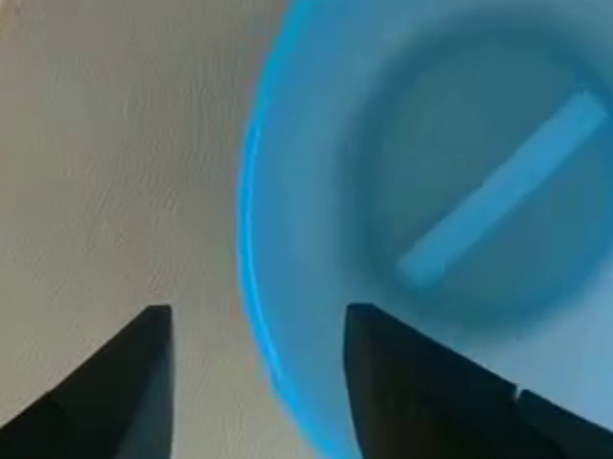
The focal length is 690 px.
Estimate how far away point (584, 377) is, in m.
0.216
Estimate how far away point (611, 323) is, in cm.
21.3
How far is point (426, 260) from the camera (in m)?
0.204
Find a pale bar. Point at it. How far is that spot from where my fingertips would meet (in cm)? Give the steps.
Where the fingertips would meet: pixel (275, 341), depth ≈ 10.9 cm
Pale bar: pixel (510, 186), depth ≈ 20.3 cm
Ahead = object depth − fingertip depth = 20.3 − 10.9 = 9.4 cm
Right of the fingertips ≈ 8.0 cm
Down from the fingertips ≈ -3.0 cm
Straight-line distance = √(ahead² + right² + down²) = √(9.4² + 8.0² + (-3.0)²) = 12.7 cm
